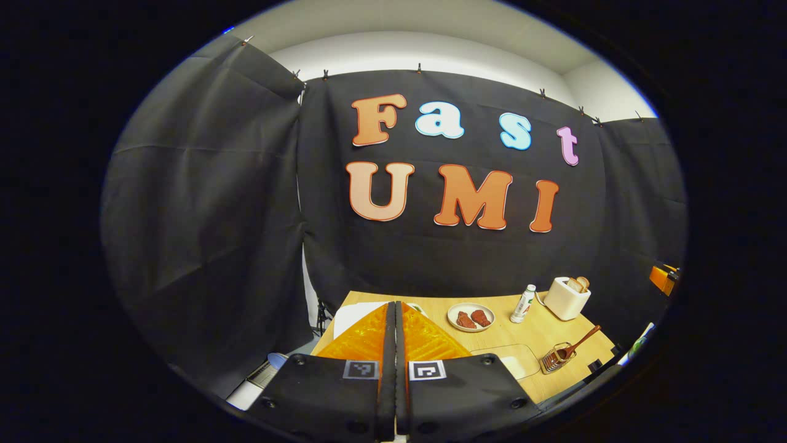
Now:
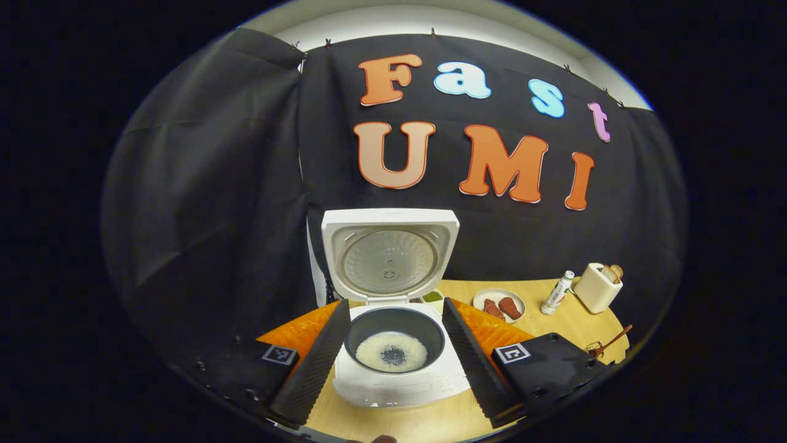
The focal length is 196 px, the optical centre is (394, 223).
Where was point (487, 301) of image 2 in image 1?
[460, 313]
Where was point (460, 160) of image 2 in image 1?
[435, 196]
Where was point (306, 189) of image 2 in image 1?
[303, 218]
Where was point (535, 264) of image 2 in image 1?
[506, 282]
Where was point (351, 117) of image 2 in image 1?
[344, 155]
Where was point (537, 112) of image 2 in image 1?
[505, 147]
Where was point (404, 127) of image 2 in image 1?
[389, 167]
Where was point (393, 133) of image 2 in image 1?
[379, 173]
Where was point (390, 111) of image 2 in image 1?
[377, 151]
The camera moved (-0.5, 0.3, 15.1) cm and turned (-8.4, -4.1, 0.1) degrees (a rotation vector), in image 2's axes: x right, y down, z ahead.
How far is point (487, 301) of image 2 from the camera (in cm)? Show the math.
Same point in image 1: (460, 313)
Lens distortion: too large to triangulate
Estimated depth ≈ 59.3 cm
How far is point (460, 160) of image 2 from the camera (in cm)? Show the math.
Same point in image 1: (435, 196)
Lens distortion: too large to triangulate
Estimated depth ≈ 68.6 cm
